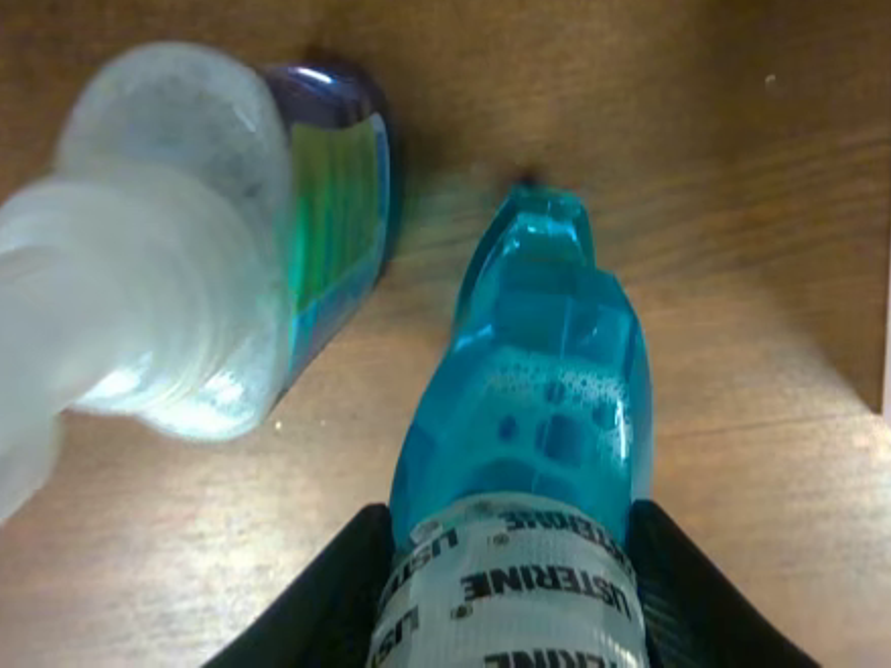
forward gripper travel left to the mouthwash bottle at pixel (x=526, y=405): 1 centimeter
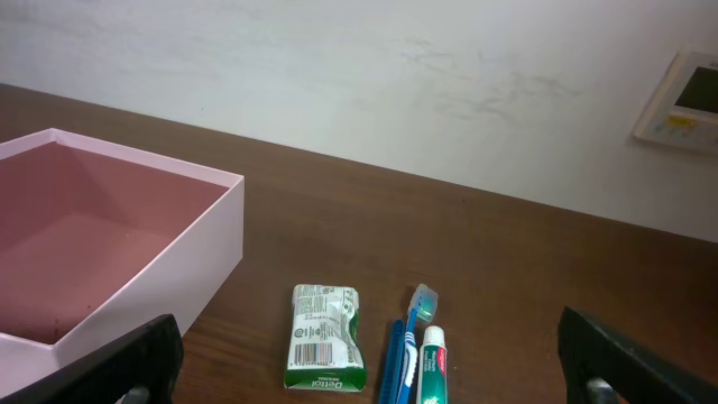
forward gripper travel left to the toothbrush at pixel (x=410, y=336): 16 centimeters
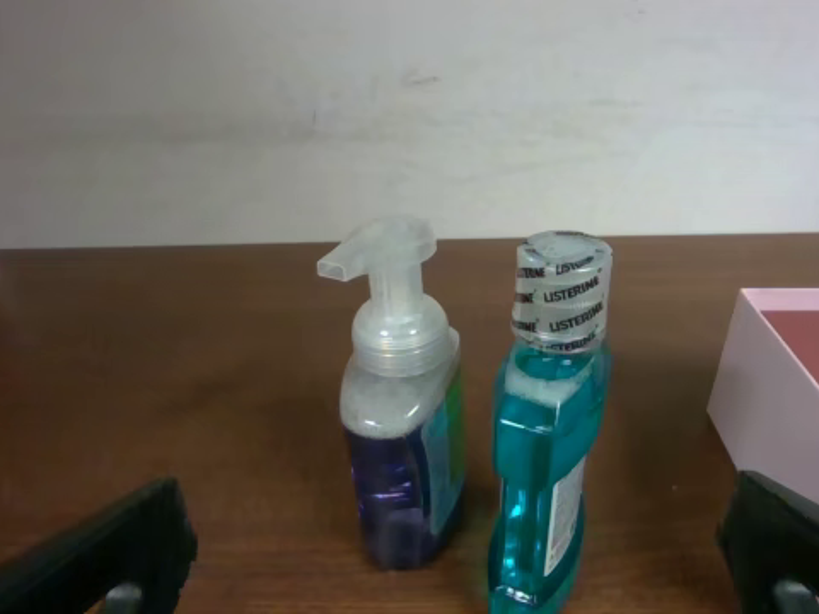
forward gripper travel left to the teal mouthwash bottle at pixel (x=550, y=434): 7 centimeters
